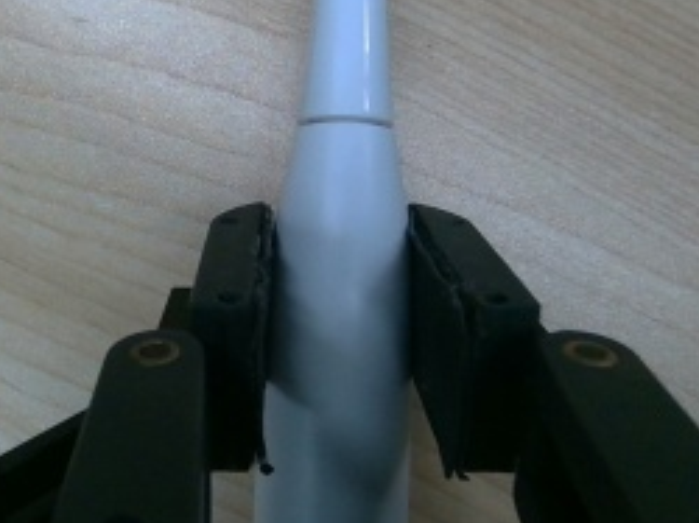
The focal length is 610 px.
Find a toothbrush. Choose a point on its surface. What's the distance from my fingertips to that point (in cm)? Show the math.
Where the fingertips would meet: pixel (331, 261), depth ≈ 11.2 cm
Toothbrush: pixel (331, 499), depth ≈ 8.2 cm
Forward = object depth − fingertip depth = 8.2 − 11.2 = -3.0 cm
Right of the fingertips ≈ -0.2 cm
Down from the fingertips ≈ 3.0 cm
Distance = √(forward² + right² + down²) = √((-3.0)² + (-0.2)² + 3.0²) = 4.2 cm
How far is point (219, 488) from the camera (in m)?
0.110
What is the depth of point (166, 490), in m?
0.051
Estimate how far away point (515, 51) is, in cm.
11.1
